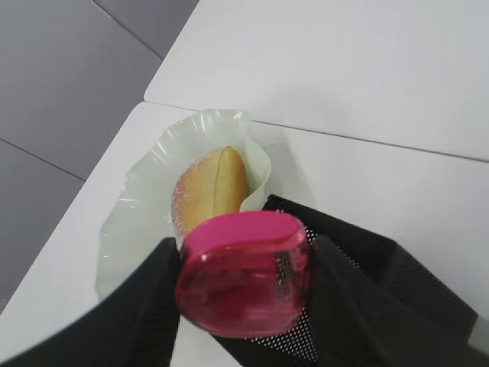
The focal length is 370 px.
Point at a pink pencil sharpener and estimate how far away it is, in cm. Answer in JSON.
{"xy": [243, 274], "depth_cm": 10.4}
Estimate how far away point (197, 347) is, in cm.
32.0
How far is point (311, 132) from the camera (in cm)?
35.6
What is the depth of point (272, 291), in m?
0.107
